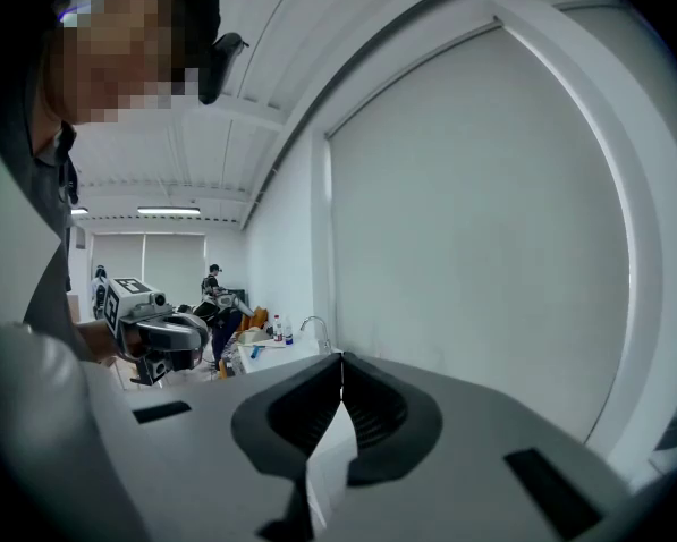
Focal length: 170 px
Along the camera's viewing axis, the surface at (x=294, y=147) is 151 cm out.
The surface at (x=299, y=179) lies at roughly 137 cm from the camera.
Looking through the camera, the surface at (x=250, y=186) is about 248 cm away.
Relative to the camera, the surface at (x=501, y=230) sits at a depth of 46 cm.
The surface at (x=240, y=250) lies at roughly 389 cm from the camera.
